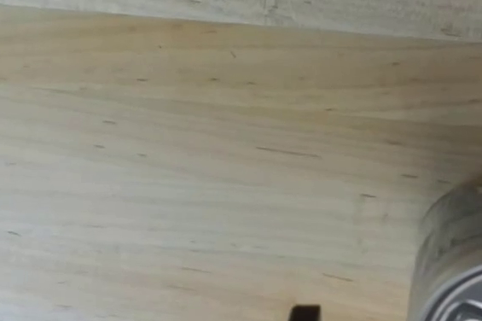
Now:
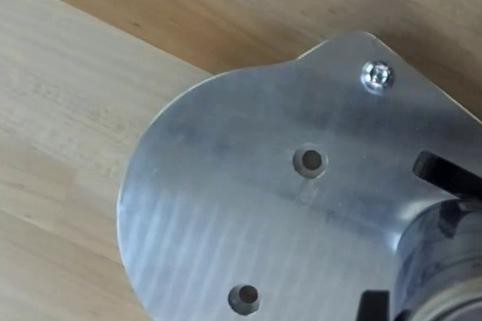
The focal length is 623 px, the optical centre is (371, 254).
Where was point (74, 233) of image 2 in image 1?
out of view
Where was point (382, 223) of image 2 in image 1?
out of view
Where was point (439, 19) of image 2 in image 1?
out of view
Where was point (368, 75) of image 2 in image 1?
out of view
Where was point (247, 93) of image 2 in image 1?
out of view
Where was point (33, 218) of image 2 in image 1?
out of view
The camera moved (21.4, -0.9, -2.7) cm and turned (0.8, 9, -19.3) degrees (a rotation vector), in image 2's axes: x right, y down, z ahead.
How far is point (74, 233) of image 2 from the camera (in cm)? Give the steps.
Same point in image 1: out of view, so can't triangulate
Depth ≈ 30.0 cm
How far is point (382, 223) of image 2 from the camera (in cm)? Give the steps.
Same point in image 1: out of view, so can't triangulate
Depth ≈ 27.9 cm
